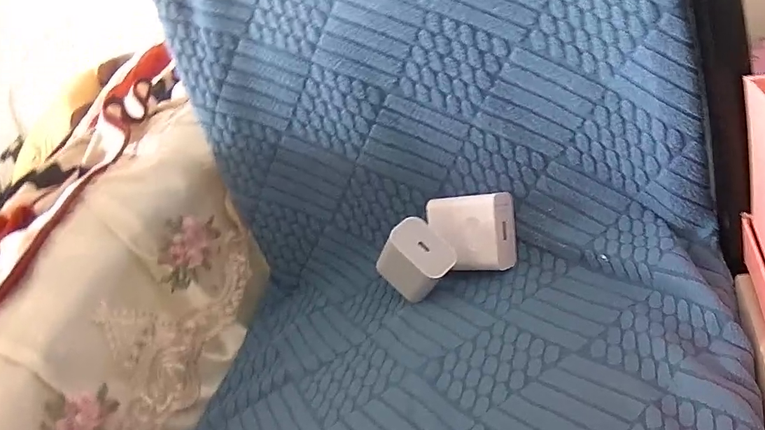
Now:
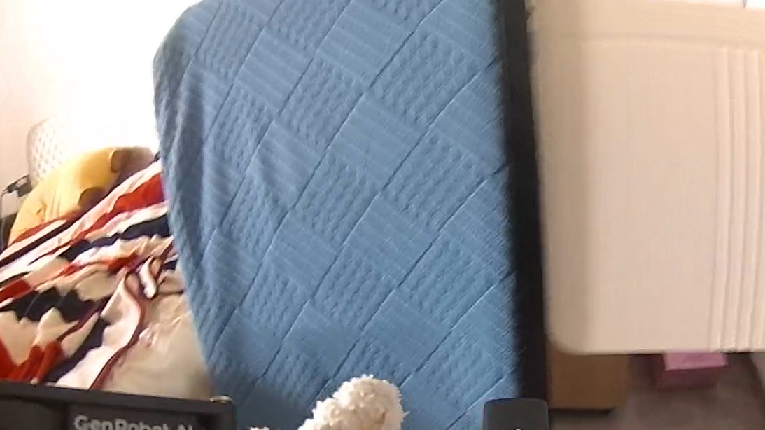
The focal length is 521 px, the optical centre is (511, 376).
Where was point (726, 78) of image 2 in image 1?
out of view
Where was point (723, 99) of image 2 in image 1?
out of view
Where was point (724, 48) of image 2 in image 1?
out of view
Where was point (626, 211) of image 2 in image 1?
out of view
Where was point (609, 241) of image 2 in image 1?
out of view
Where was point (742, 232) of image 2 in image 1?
out of view
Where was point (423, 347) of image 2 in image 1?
out of view
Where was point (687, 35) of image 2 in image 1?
out of view
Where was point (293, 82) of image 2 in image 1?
out of view
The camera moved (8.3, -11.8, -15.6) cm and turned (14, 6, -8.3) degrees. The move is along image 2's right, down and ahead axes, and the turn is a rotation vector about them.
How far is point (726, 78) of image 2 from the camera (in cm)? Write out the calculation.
Same point in image 1: out of view, so can't triangulate
Estimated depth ≈ 27.9 cm
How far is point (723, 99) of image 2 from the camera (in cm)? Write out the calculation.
Same point in image 1: out of view, so can't triangulate
Estimated depth ≈ 28.7 cm
